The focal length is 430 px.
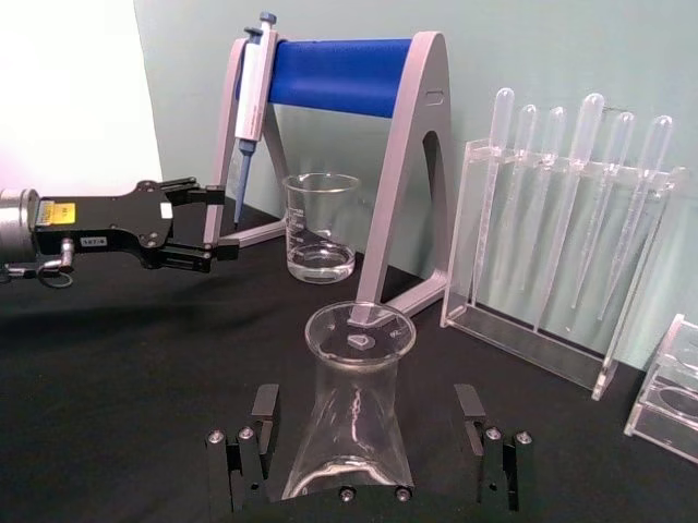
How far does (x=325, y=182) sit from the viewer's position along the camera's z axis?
55.3 cm

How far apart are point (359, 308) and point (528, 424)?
0.694ft

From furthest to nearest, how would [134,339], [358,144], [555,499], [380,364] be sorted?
[358,144], [134,339], [555,499], [380,364]

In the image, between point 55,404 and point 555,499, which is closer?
point 555,499

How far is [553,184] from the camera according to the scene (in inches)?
15.70

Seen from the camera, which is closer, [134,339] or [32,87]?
[134,339]

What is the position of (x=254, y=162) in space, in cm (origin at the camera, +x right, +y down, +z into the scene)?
(-15.8, -17.1, 74.2)

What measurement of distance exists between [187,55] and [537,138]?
27.90 inches

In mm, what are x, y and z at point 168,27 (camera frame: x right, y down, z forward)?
(-345, -455, 826)

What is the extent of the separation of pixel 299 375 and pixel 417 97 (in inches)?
10.06

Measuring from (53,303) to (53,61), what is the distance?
643 millimetres

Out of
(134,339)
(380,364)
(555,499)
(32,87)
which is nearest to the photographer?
(380,364)

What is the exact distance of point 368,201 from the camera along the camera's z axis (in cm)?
58.4

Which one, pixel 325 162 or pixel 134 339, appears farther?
pixel 325 162

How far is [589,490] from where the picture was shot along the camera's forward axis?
27.5cm

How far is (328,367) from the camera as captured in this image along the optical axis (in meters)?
0.163

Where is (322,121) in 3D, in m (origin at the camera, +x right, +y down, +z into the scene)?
(-0.033, -0.196, 0.598)

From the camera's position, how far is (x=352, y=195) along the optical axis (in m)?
0.494

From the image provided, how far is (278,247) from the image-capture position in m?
0.619

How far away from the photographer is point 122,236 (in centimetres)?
33.9

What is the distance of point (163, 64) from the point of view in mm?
890

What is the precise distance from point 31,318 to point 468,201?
1.490 ft

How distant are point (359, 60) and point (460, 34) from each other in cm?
10.9
